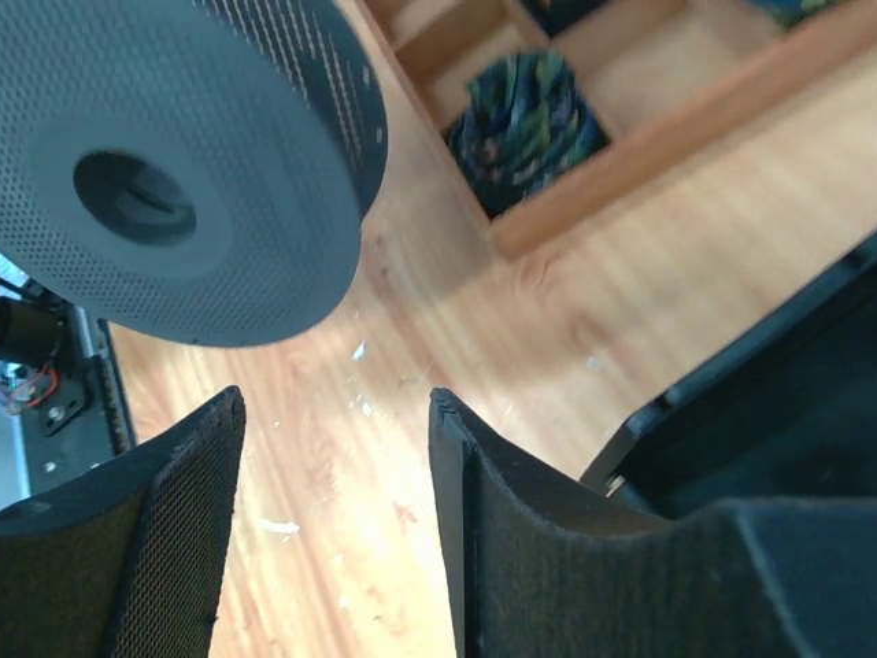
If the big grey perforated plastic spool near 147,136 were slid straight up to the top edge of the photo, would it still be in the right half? no
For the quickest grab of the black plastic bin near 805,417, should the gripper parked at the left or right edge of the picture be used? right
